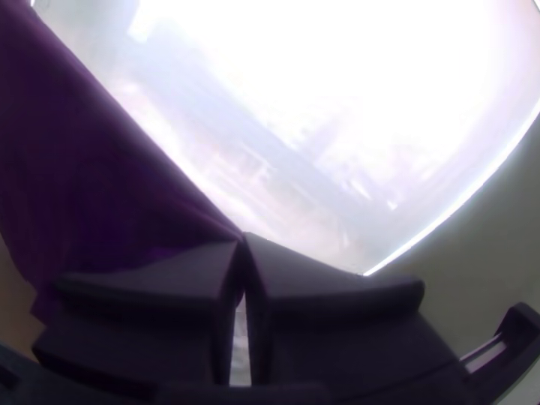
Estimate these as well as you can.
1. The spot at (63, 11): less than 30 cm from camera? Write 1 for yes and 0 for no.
0
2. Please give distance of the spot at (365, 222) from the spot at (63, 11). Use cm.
roughly 142.3 cm
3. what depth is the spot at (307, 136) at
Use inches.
It's roughly 27.6 in from the lens.
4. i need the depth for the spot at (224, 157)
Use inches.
Looks like 31.6 in.
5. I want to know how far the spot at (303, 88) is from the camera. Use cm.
Around 62.6 cm.
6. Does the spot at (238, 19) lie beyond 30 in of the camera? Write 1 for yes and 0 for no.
0
